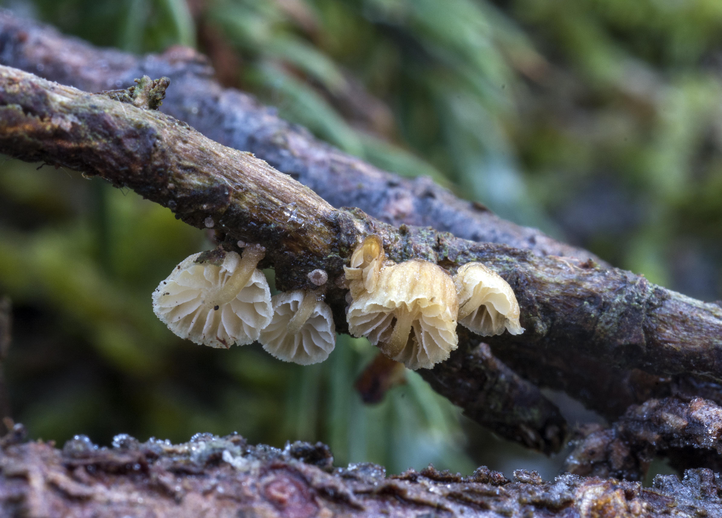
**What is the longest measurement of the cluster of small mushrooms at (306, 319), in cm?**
2.1 cm.

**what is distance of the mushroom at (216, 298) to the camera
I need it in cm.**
5.1 cm.

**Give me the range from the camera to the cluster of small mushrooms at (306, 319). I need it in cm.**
5.1 cm.

